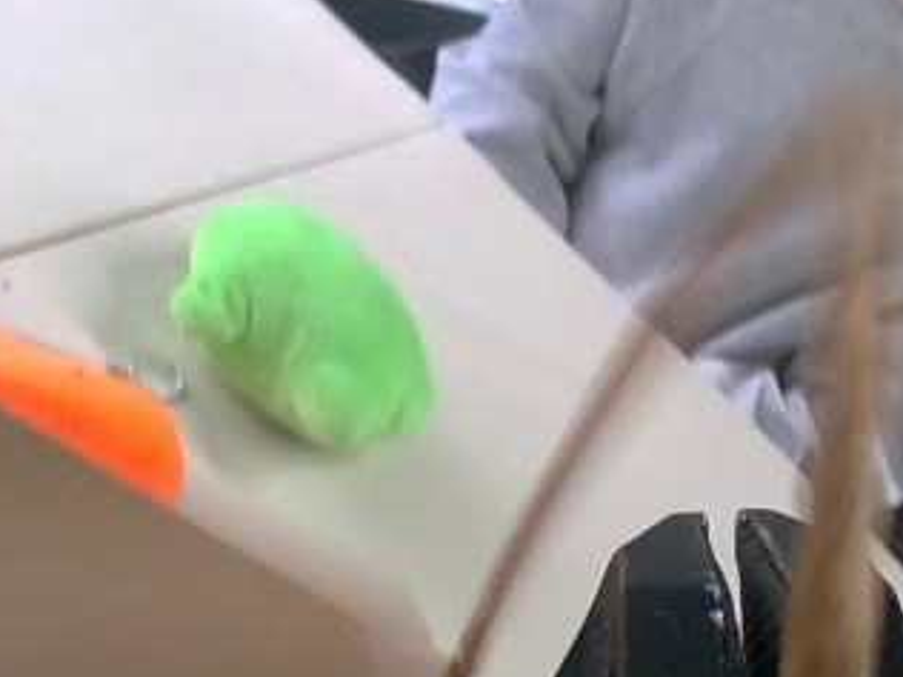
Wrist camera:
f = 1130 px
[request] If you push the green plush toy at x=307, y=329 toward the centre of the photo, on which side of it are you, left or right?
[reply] left
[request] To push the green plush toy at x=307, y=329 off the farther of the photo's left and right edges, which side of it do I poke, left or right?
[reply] left
